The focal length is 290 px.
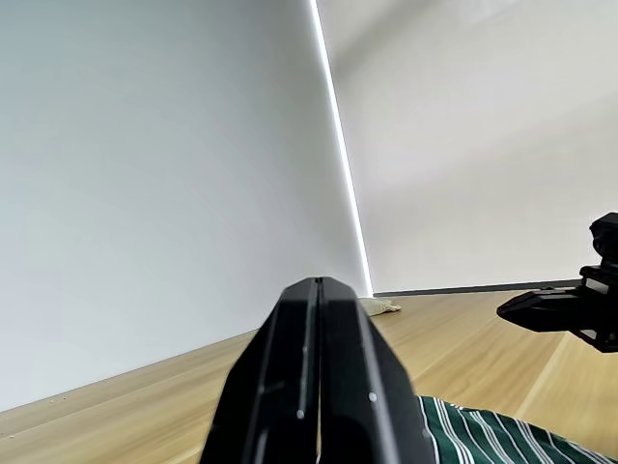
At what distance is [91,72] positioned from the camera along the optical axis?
63.0cm

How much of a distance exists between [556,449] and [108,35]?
1012 millimetres

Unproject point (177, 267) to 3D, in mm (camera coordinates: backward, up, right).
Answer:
(-709, -39, -329)

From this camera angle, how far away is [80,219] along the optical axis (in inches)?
23.38

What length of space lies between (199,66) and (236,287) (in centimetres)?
60.8

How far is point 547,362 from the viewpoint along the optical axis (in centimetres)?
38.3

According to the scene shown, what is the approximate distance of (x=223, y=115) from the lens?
0.820 m

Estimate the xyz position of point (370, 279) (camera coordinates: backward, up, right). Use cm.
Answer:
(-109.3, -10.7, 21.5)

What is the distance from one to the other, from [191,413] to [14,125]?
0.625 meters

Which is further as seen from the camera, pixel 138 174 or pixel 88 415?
pixel 138 174

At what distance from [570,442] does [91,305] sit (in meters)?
0.744

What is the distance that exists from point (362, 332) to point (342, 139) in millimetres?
1100

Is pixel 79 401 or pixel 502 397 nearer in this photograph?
pixel 502 397

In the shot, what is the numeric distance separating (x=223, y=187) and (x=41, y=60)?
0.432m

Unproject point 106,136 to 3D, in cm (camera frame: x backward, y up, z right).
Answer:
(-63.9, 25.0, -45.0)

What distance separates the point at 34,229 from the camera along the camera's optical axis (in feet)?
1.792

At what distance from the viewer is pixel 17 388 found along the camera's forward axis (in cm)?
50.5

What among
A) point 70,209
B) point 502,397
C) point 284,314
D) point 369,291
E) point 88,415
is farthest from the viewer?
point 369,291

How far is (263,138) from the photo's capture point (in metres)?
0.898

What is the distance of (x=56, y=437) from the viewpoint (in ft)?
1.279

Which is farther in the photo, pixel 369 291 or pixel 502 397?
pixel 369 291

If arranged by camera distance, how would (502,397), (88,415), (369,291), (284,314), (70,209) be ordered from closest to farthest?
(284,314) → (502,397) → (88,415) → (70,209) → (369,291)

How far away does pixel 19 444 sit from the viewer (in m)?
0.377
